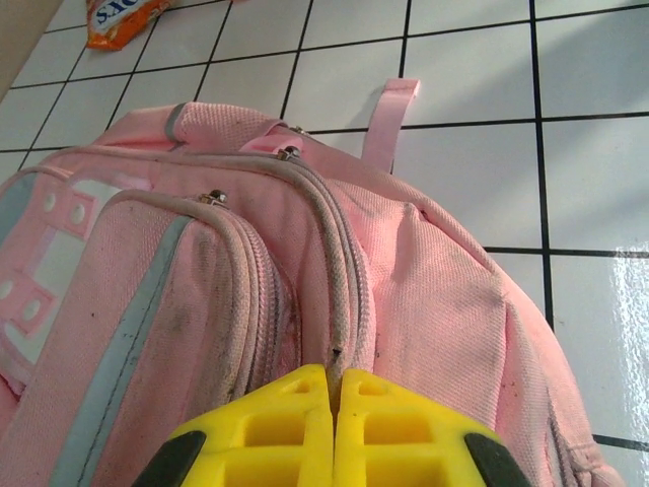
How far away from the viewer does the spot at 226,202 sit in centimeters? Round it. 17
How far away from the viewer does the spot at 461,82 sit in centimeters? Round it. 31
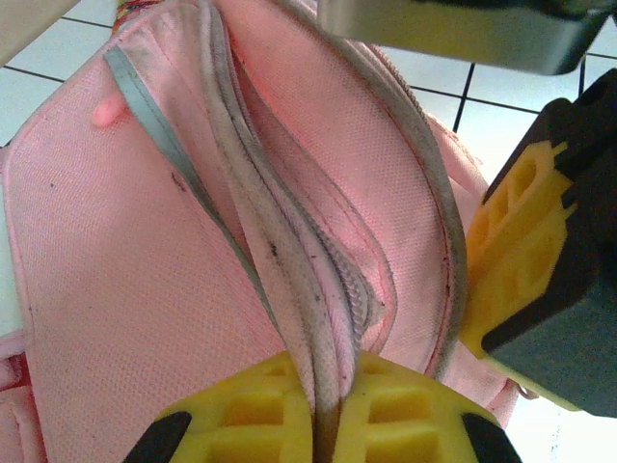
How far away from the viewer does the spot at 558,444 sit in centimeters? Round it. 22
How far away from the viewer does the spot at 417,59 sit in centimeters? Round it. 39
